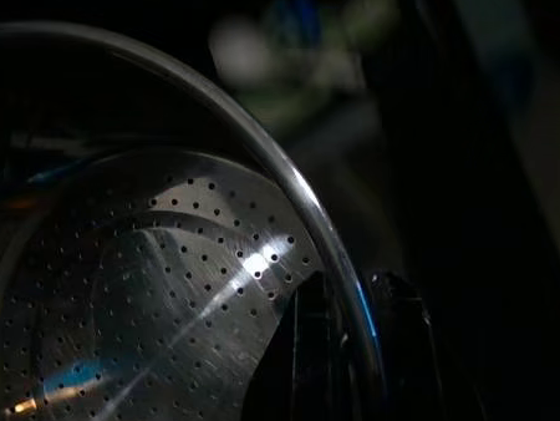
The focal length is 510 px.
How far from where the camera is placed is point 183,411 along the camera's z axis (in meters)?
0.155

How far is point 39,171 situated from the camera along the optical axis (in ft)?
0.536

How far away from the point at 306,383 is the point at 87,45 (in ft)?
0.248

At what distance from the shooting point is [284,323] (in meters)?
0.084

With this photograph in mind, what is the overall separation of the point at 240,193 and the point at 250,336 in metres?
0.042

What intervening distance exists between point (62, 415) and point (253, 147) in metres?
0.137

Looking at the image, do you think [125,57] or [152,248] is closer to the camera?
[125,57]

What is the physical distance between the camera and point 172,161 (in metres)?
0.155

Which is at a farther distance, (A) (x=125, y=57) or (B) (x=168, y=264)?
(B) (x=168, y=264)

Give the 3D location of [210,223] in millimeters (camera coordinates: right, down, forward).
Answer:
(-21, 4, 155)

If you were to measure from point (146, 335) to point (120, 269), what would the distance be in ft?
0.076

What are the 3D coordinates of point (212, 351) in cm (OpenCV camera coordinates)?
(-2.0, 4.2, 15.1)

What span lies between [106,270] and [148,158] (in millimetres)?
42

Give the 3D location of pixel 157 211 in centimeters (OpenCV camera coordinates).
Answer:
(-3.8, 0.0, 16.2)

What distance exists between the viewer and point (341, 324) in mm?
82

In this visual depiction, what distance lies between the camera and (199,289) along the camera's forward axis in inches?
6.10

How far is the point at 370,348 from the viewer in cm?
7.7

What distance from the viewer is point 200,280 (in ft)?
0.509

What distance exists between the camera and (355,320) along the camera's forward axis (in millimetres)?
78

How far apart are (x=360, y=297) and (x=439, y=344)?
1.4cm

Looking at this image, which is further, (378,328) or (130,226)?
(130,226)
